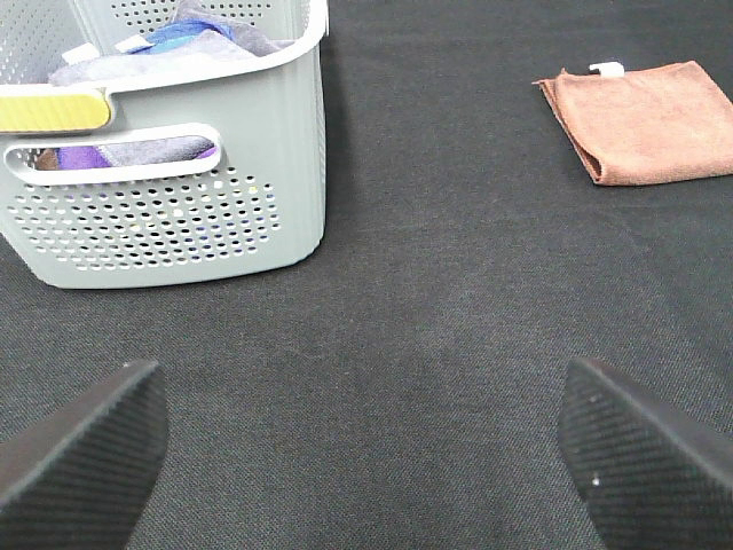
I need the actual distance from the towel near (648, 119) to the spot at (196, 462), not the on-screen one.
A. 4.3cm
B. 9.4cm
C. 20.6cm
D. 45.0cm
D

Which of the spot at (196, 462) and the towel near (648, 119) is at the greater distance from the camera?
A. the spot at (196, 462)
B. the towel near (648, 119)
B

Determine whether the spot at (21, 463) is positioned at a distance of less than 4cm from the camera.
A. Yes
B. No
B

